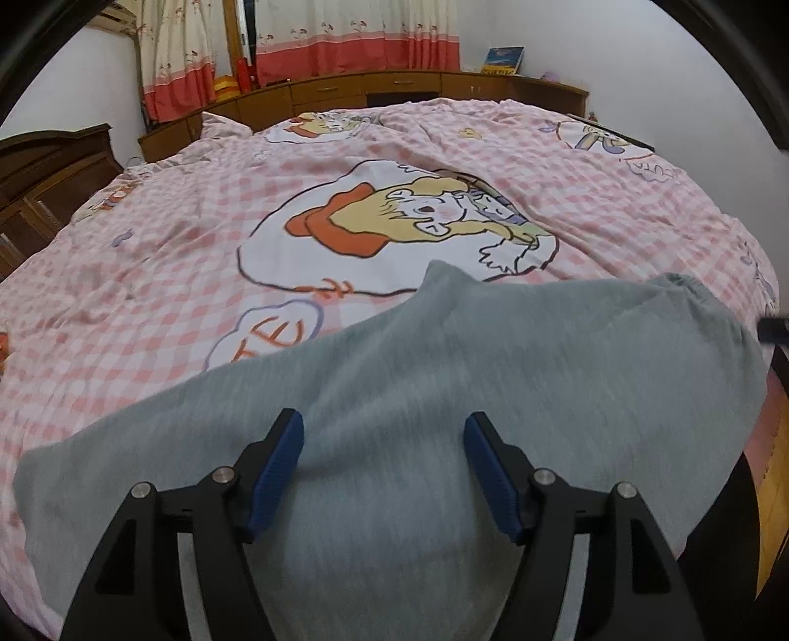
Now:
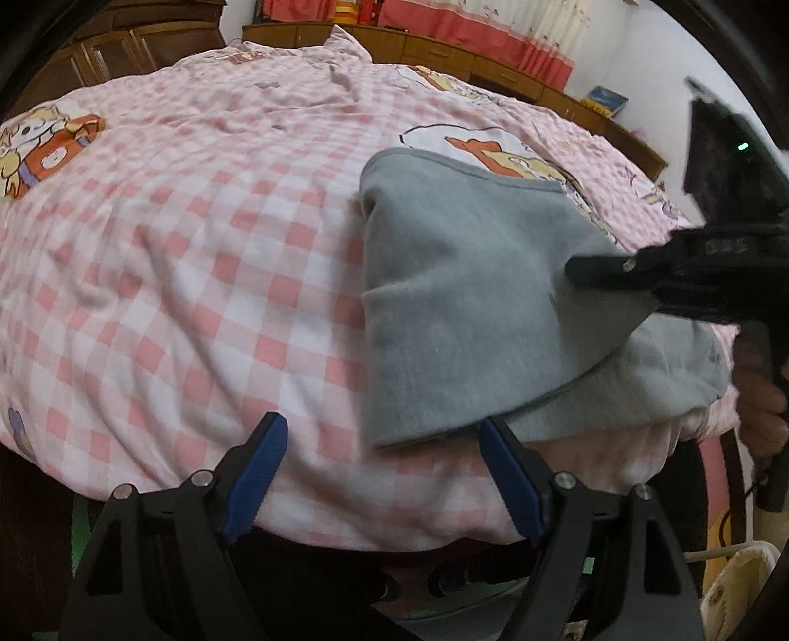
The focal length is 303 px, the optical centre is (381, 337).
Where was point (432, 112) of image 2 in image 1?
[286, 183]
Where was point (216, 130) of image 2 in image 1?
[83, 325]
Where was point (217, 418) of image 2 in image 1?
out of view
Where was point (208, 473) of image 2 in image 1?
on the gripper
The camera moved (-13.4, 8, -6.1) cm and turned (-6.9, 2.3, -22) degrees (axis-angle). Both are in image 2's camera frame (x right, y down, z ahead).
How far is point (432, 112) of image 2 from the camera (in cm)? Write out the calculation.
Same point in image 1: (286, 183)
Lens distortion: too large to triangulate
Depth ≈ 40.1 cm
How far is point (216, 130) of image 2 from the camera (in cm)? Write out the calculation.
Same point in image 1: (83, 325)
Lens distortion: too large to triangulate
Depth ≈ 26.9 cm
